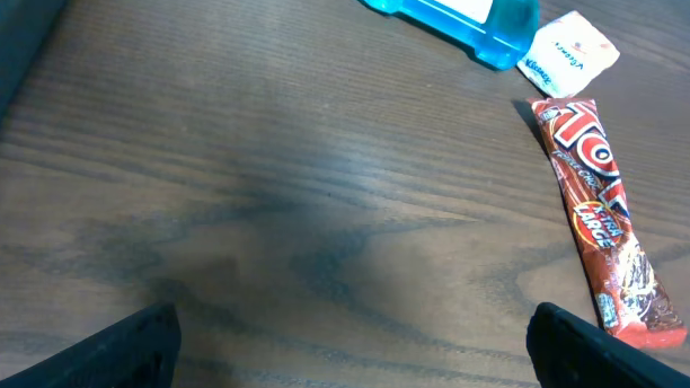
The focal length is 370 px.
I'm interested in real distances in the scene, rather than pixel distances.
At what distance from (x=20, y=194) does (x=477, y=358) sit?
0.761 ft

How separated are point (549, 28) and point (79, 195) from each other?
0.322 metres

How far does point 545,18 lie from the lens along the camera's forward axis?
319mm

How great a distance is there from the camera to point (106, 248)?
0.537 ft

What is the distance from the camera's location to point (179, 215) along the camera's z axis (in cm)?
17.7

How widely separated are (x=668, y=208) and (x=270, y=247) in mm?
299

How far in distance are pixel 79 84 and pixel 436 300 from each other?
0.712ft

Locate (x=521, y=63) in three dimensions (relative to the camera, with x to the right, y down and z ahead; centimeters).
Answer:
(13.4, -9.9, 27.3)

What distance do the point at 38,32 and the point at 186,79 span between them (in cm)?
6.8

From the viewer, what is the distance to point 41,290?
0.152 metres

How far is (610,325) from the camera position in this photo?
21.3cm

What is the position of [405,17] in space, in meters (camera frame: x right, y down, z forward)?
(0.045, -0.130, 0.269)

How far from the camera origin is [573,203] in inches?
9.41

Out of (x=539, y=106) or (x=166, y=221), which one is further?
(x=539, y=106)

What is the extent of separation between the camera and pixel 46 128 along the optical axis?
6.87 inches

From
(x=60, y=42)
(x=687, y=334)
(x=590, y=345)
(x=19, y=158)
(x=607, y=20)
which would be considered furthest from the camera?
(x=607, y=20)

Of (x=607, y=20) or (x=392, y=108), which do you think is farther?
(x=607, y=20)

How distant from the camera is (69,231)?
162mm

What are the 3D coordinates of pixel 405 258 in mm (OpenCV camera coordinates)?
(33, 36, 201)

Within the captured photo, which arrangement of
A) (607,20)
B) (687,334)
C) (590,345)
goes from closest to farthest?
(590,345) → (687,334) → (607,20)

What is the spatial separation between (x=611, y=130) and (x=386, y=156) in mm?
204

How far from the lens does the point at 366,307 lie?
18.6 centimetres

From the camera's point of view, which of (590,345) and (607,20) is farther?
(607,20)
